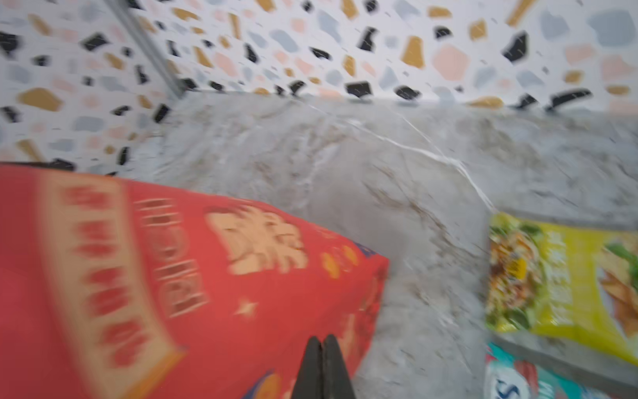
From the look of it, the spot at (198,248) is 5 inches from the camera.
Relative to the camera, the spot at (384,318) sits at a depth of 12 inches.
The spot at (214,290) lies at roughly 5 inches from the camera.
The camera is separated from the spot at (57,206) by 4 inches.
